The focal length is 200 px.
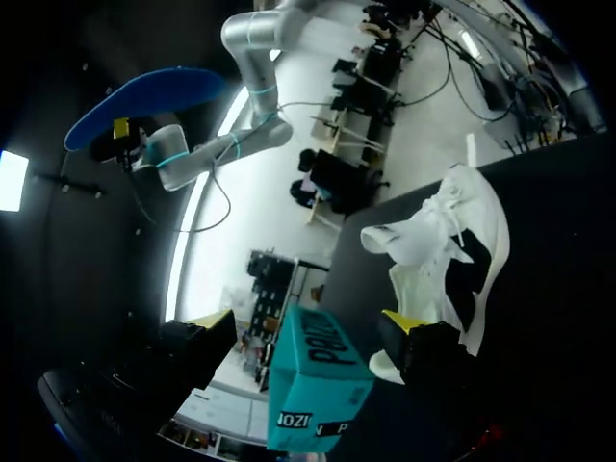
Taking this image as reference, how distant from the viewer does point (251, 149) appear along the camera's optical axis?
1.903ft

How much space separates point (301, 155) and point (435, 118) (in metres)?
1.545

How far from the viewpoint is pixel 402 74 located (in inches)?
97.41

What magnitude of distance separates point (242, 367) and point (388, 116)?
501.2 centimetres

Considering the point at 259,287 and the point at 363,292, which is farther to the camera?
the point at 259,287

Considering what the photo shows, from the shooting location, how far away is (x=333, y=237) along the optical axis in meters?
3.261

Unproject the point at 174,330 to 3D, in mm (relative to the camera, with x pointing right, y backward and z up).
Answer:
(-54, -62, -38)

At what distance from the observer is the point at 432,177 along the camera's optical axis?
1.446 meters

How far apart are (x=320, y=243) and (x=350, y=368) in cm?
291.0

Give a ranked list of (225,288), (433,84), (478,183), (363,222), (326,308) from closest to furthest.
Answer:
(478,183)
(363,222)
(326,308)
(433,84)
(225,288)

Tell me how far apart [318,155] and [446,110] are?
148.9 cm

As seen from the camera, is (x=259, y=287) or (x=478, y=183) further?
(x=259, y=287)

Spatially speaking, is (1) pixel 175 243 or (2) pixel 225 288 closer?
(1) pixel 175 243

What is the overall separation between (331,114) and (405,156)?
1880 mm

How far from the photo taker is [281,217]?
3186 mm

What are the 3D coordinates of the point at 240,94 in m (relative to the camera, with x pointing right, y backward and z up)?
(-1.149, -2.673, 2.376)

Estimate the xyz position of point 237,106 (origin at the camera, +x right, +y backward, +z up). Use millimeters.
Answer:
(-1210, -2790, 2205)

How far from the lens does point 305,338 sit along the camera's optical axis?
1.416 feet

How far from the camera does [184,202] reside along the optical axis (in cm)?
252.3

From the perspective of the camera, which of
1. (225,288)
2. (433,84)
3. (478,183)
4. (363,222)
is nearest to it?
(478,183)

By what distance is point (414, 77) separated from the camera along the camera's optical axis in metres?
2.024

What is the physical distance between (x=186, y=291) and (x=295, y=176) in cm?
275.5

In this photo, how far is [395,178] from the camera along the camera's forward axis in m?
2.158
